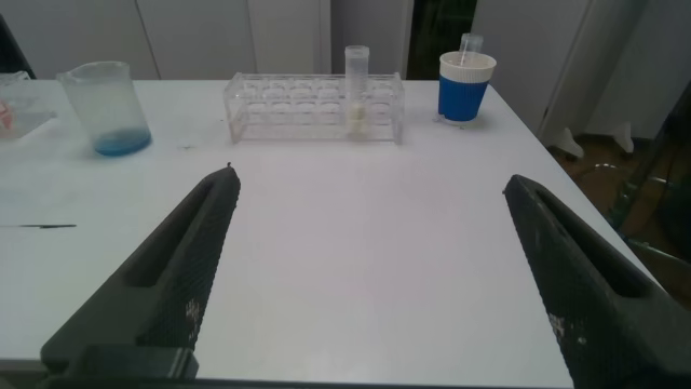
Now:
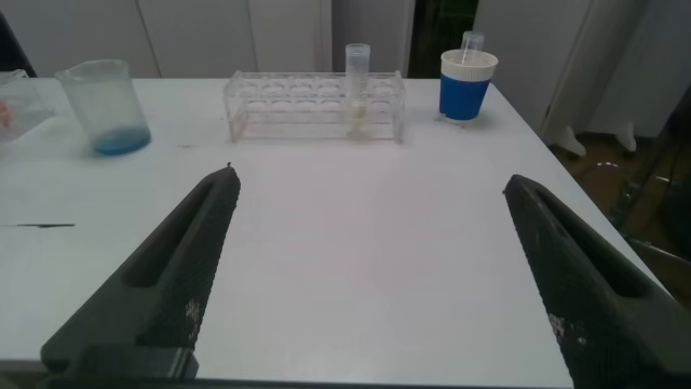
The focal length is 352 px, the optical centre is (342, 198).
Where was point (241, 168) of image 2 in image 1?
[241, 168]
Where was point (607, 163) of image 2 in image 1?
[605, 164]
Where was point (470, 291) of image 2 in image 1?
[469, 290]
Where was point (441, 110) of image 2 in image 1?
[439, 111]
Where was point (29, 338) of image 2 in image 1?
[29, 338]
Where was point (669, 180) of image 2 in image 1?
[667, 182]
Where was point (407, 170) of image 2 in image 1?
[406, 171]
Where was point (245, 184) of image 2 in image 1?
[245, 184]
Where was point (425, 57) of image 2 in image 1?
[424, 59]
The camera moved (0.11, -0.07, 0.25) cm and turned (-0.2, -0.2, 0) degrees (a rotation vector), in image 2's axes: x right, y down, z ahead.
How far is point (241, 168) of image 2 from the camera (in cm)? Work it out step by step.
In image 1: (241, 168)
Lens distortion: small
Corrected for the turn = (241, 168) rotated by (0.2, 0.2, 0) degrees = (242, 167)
Disparity in x = 242 - 241 = 1 px, too small to triangulate
Estimated depth ~ 43.8 cm
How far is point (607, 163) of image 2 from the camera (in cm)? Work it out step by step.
In image 1: (605, 164)
Lens distortion: small
Corrected for the turn = (605, 164) rotated by (0.2, 0.2, 0) degrees = (607, 163)
Disparity in x = 607 - 607 = 0 px, too small to triangulate
Estimated depth ~ 161.4 cm
